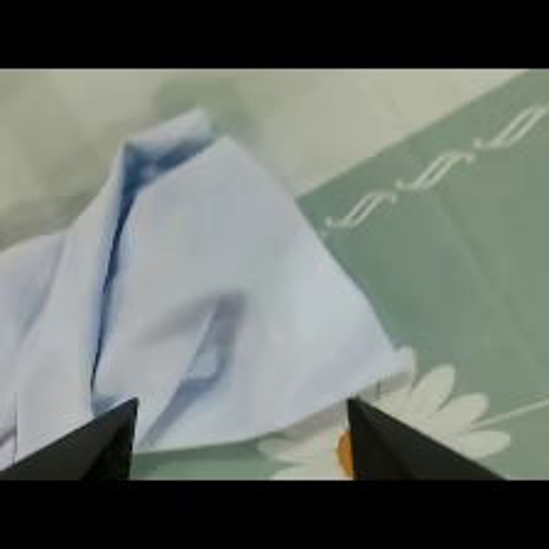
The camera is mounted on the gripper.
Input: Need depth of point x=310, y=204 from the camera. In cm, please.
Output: About 27 cm
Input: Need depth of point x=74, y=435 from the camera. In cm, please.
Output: About 16 cm
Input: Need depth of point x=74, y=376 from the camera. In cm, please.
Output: About 33 cm
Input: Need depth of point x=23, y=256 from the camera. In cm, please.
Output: About 33 cm
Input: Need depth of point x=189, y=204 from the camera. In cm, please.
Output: About 29 cm
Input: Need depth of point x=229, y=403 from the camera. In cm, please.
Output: About 31 cm
